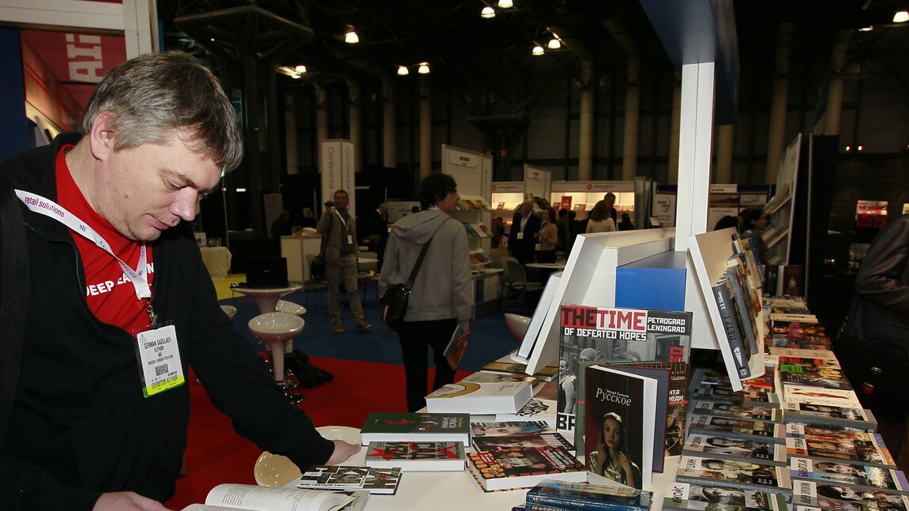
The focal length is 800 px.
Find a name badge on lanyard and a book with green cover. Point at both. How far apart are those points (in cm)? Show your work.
Name badge on lanyard: pixel (151, 340), depth ≈ 126.2 cm
Book with green cover: pixel (416, 427), depth ≈ 173.5 cm
Offset in the image plane ≈ 43.1 cm
Depth offset = 173.5 - 126.2 = 47.3 cm
Total distance = √(offset in the image plane² + depth offset²) = √(43.1² + 47.3²) = 64.0 cm
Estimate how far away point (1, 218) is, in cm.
107.3
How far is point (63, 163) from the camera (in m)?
1.203
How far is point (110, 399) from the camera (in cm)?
120.1
